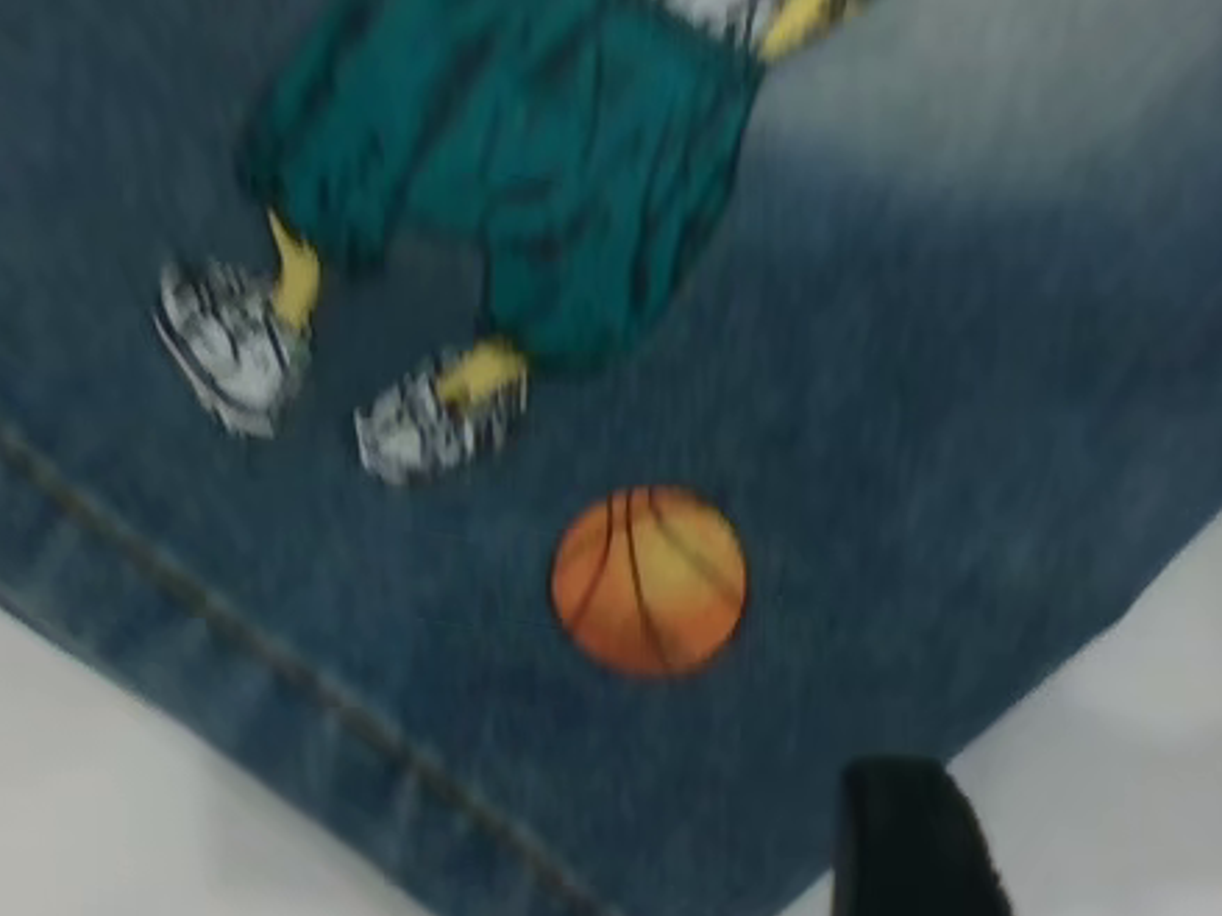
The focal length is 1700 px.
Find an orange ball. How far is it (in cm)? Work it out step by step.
Location: (647, 583)
Edge pixels: (636, 487), (660, 678)
Apparent size = sqrt((660 - 636)**2 + (678 - 487)**2) = 193 px
True size ~ 2.8 cm
Distance from the camera = focal length * true size / apparent size = 1700 * 2.8 / 193 = 24.7 cm
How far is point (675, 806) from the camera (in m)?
0.249
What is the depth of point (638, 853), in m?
0.249
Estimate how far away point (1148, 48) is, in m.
0.239
